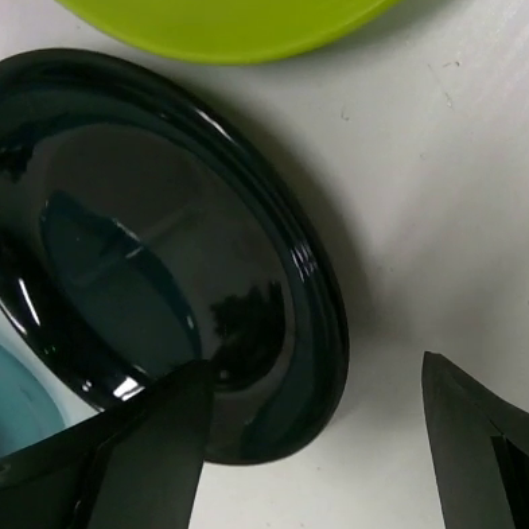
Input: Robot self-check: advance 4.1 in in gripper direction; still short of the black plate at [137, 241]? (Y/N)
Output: N.
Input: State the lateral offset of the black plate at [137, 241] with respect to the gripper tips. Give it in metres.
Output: From here, 0.06 m left.
